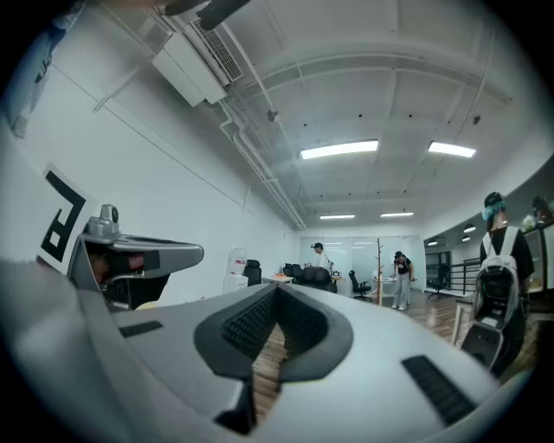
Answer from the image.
Operator: Depth estimate for the spot at (x=365, y=213), please. Roughly is fine.
Robot: 4.8 m.
Operator: Do you see a dark backpack anywhere?
Robot: Yes.
